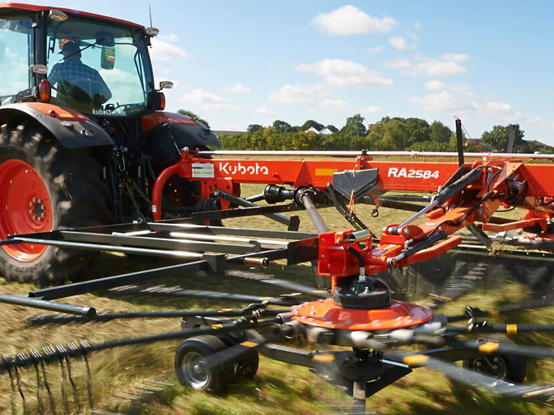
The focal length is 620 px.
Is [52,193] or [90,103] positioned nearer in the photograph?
[52,193]

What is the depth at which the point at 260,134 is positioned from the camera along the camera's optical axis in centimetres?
2224

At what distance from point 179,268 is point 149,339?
1.05ft

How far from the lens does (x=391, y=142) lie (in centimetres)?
2489

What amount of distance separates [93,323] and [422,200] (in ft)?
9.16

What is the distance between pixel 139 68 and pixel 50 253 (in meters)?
2.24

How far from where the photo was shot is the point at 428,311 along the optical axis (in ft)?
8.70

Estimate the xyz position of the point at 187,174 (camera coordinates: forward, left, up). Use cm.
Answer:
(475, 70, 25)

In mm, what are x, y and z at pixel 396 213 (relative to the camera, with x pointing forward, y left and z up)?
(9923, -1850, -94)

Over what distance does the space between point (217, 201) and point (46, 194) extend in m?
1.43

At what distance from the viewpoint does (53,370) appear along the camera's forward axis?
246 cm

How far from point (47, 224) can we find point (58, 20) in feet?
5.56

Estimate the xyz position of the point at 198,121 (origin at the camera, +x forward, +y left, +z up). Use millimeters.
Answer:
(5965, 769, 836)

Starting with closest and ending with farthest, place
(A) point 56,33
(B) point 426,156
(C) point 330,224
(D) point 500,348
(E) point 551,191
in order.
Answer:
(D) point 500,348, (E) point 551,191, (B) point 426,156, (A) point 56,33, (C) point 330,224

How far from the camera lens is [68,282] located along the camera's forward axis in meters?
4.37

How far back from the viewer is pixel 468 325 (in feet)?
8.86

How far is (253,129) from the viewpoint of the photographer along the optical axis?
82.8 ft

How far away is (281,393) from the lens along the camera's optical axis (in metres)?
2.78

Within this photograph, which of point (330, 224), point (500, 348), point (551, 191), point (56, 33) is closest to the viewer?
point (500, 348)

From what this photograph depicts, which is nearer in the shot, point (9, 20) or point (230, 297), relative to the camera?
point (230, 297)

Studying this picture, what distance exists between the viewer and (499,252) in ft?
13.6

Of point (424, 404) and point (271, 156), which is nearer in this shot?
point (424, 404)

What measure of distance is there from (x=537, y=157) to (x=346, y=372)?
2.00m
